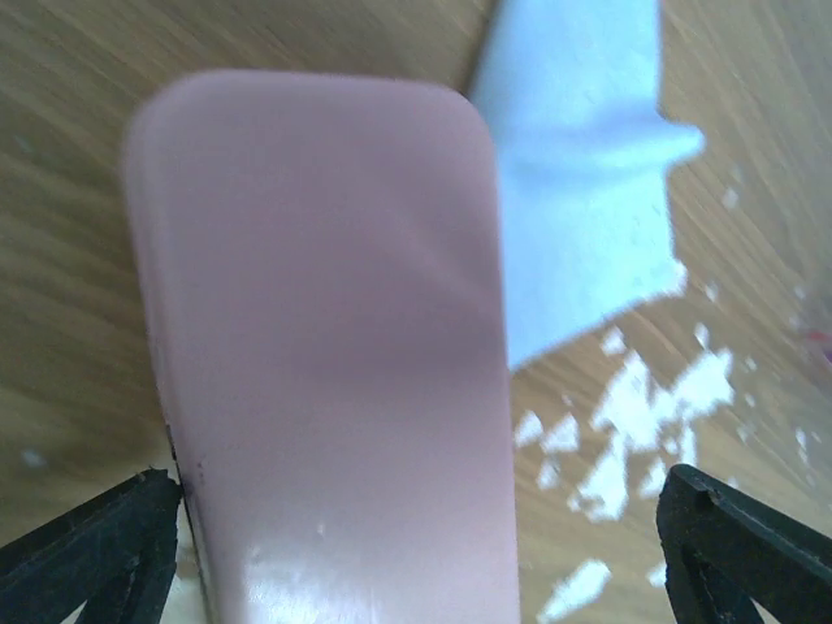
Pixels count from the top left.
Prompt: Do we move right or left to line up with the oblong pink case at <313, 213>?
A: right
B: left
Response: B

Prompt: What planar move lines the claw up with the light blue cloth at <564, 91>, no forward motion?
A: 0.042 m to the right; 0.068 m up
B: 0.042 m to the right; 0.068 m down
C: 0.042 m to the left; 0.068 m up
D: 0.042 m to the left; 0.068 m down
Response: A

Prompt: Does the hand have to go higher or lower in its camera image to point at the oblong pink case at <313, 213>?
A: up
B: down
Response: A

Prompt: How far is the oblong pink case at <313, 213> from where the picture was taken?
A: 0.433 m
B: 0.090 m
C: 0.197 m
D: 0.953 m
Response: B

Prompt: Measured only along the gripper's pointing direction, how far away from the fingertips is the light blue cloth at <564, 91>?
A: 0.285 m
B: 0.086 m
C: 0.047 m
D: 0.157 m
Response: B

